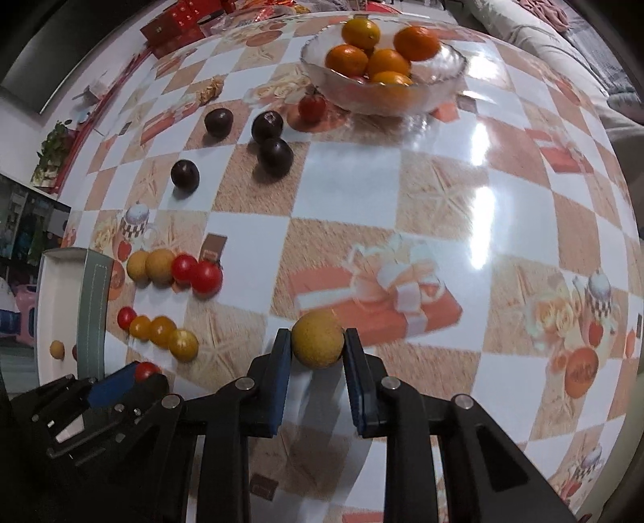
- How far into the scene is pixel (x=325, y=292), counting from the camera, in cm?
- 14.5cm
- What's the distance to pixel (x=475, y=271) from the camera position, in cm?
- 12.9cm
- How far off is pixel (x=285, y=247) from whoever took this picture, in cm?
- 15.5cm
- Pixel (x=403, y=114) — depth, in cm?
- 14.4cm
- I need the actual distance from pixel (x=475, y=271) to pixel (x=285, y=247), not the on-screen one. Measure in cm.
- 12.1cm
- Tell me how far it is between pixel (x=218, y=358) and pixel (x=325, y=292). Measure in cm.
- 8.5cm
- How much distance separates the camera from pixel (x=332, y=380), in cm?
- 13.5cm
